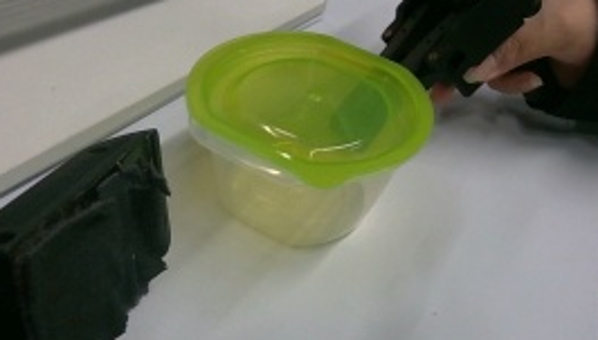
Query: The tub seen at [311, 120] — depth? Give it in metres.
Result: roughly 0.235 m
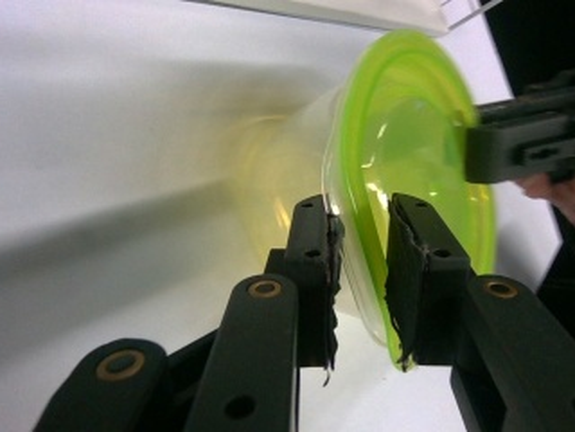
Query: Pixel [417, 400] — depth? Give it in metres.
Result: roughly 0.192 m
